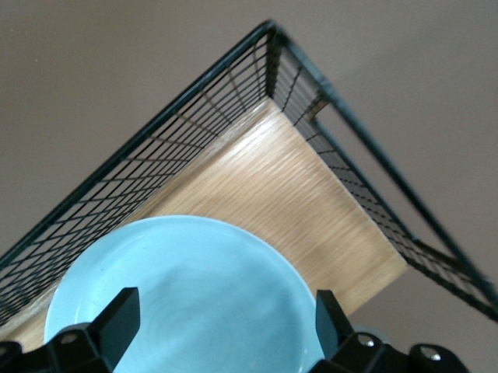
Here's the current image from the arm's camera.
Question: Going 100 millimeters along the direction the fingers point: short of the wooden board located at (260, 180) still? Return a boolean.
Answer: false

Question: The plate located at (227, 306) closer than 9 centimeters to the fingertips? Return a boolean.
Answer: true

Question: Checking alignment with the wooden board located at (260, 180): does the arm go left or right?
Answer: right

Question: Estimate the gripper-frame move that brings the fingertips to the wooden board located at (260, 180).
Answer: 18 millimeters right, 59 millimeters up and 49 millimeters forward

